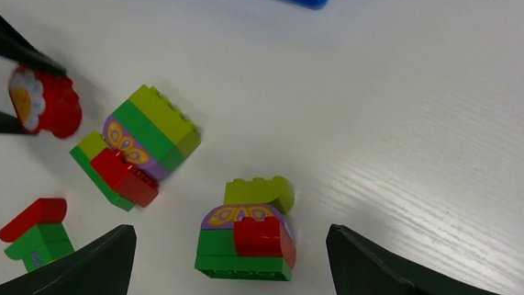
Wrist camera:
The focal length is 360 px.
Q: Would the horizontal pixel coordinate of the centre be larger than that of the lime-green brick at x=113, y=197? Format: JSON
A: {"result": "yes"}
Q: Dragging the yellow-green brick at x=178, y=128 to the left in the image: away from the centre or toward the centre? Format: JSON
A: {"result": "away from the centre"}
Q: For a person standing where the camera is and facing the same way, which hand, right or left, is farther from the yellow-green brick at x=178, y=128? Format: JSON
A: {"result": "right"}
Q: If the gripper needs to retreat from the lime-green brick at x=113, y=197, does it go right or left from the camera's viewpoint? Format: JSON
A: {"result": "right"}
